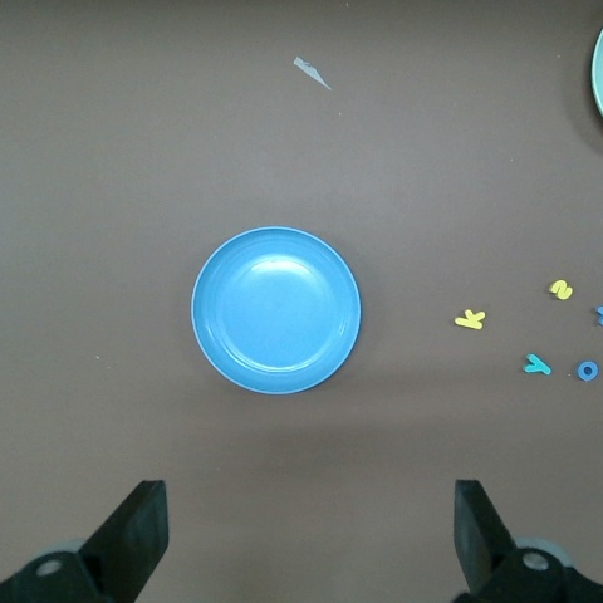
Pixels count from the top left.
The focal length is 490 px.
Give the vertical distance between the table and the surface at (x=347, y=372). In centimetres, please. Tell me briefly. Its height is 0.0 centimeters.
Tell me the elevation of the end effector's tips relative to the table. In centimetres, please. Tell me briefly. I'd estimate 43.4 centimeters.
